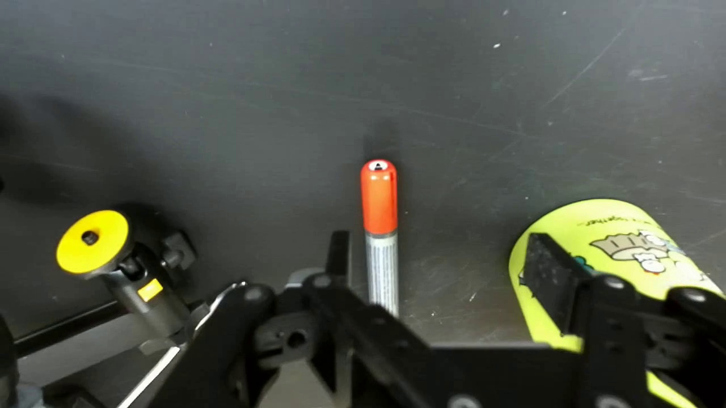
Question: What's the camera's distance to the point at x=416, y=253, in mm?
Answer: That's 250 mm.

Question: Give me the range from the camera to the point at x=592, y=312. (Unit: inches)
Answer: Its depth is about 4 in.

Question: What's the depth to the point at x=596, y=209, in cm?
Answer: It's 22 cm away.

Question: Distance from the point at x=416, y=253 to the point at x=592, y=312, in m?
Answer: ~0.15 m

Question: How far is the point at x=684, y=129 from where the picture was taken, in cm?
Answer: It's roughly 20 cm from the lens.

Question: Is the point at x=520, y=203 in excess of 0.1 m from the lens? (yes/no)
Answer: yes

